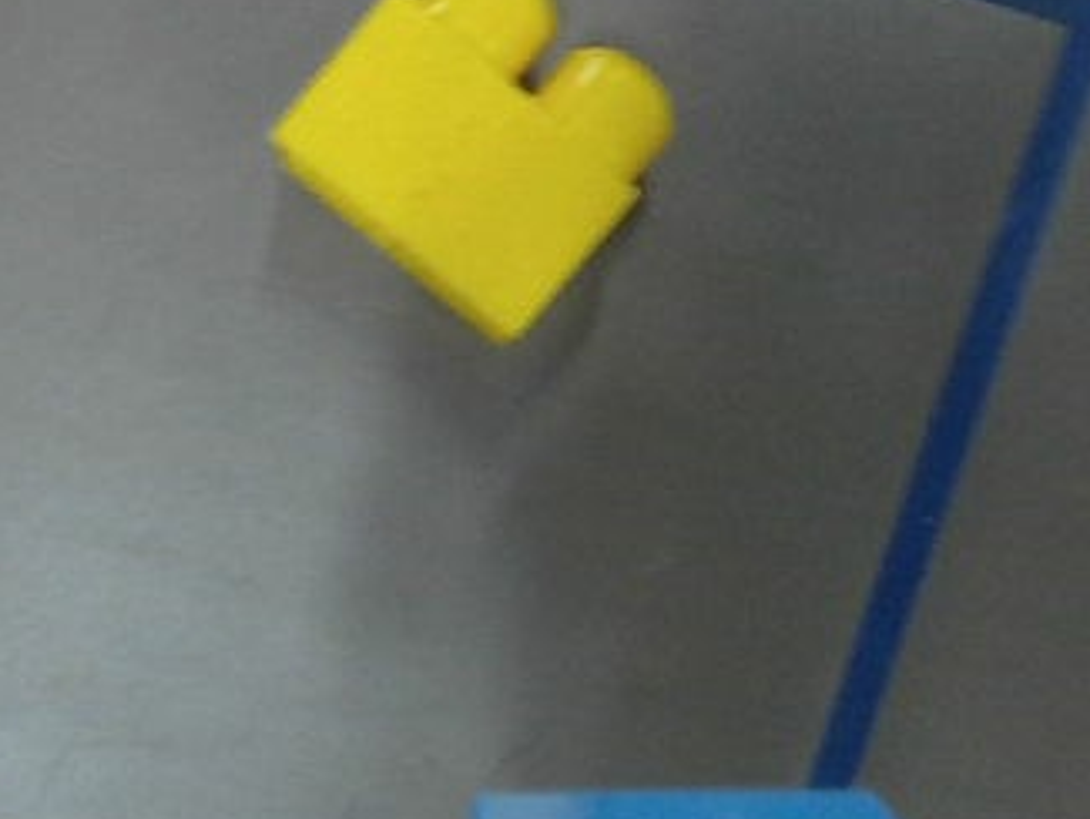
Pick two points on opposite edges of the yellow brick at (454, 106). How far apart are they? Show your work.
True size ~ 6.3 cm
Edge pixels: (355, 24), (608, 234)
Size in the image = sqrt((608 - 355)**2 + (234 - 24)**2) = 329 px
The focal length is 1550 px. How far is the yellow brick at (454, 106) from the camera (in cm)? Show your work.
Distance = focal length * true size / size in the image = 1550 * 6.3 / 329 = 29.7 cm
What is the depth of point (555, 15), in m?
0.332
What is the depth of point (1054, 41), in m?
0.335
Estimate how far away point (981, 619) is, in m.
0.344
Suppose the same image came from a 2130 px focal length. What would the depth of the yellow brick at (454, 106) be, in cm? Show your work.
Distance = focal length * true size / size in the image = 2130 * 6.3 / 329 = 40.8 cm
